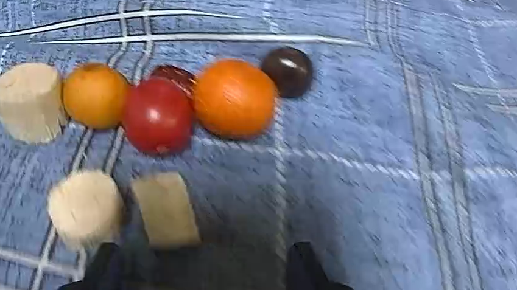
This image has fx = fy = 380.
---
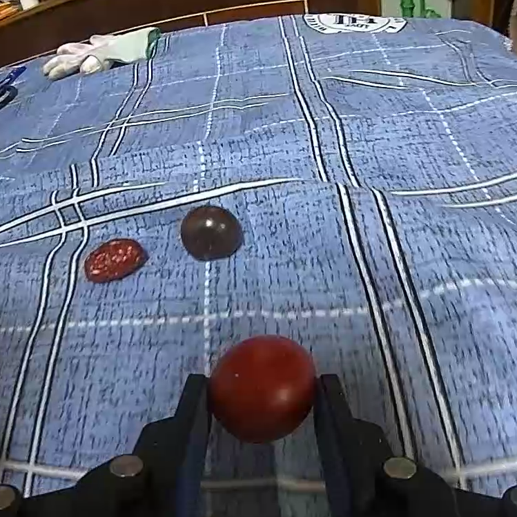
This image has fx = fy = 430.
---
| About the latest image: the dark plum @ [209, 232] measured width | 2.8 cm |
